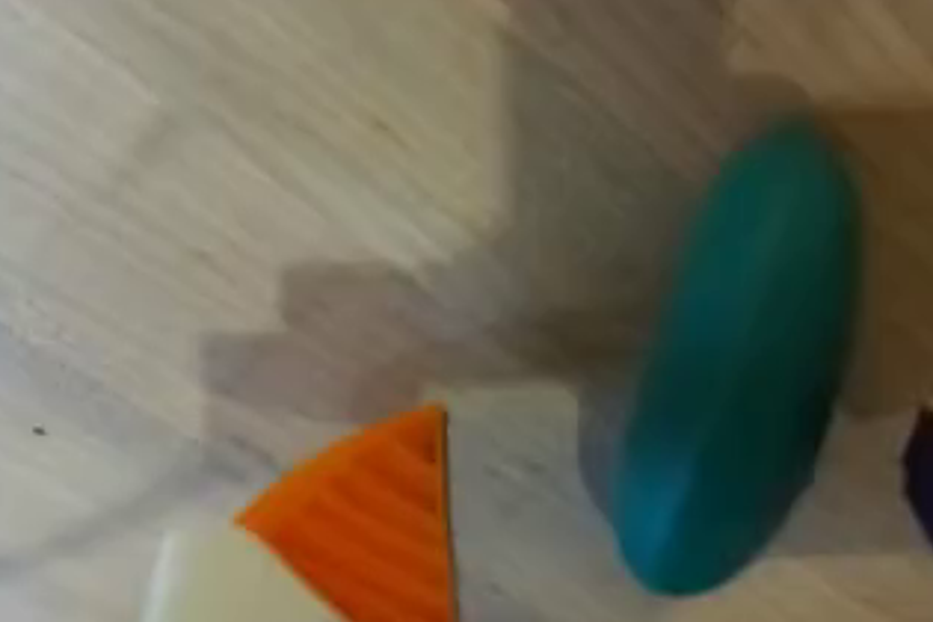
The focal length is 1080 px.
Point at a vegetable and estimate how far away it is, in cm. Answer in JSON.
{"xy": [744, 350], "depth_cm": 16.9}
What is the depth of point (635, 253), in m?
0.191
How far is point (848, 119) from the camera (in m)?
0.180
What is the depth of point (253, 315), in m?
0.193
